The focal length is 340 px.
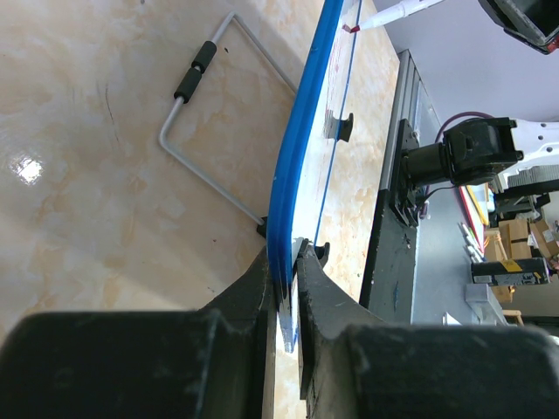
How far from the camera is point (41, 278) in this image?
0.505 feet

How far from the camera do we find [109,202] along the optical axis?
0.602 feet

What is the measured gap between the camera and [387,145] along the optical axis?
54.6 cm

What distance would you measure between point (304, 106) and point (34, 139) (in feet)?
0.476

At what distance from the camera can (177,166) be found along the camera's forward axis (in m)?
0.222

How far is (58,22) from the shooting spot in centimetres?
17.6

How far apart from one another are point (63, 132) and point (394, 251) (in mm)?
415

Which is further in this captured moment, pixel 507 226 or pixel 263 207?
pixel 507 226

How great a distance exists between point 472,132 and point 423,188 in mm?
156

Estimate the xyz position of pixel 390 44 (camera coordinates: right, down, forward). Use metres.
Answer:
(0.204, -0.315, 0.646)

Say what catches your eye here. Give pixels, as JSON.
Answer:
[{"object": "wire stand", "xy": [200, 174]}]

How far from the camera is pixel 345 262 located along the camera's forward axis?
37.5 centimetres

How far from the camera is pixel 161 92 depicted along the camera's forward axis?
0.220 meters

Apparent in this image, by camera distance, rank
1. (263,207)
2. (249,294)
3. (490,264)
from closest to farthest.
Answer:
(249,294) → (263,207) → (490,264)

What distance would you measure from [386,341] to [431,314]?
0.599 meters

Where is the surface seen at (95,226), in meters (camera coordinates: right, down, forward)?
(-0.098, 0.009, 0.176)

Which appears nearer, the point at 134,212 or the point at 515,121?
the point at 134,212

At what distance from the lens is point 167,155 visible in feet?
0.711
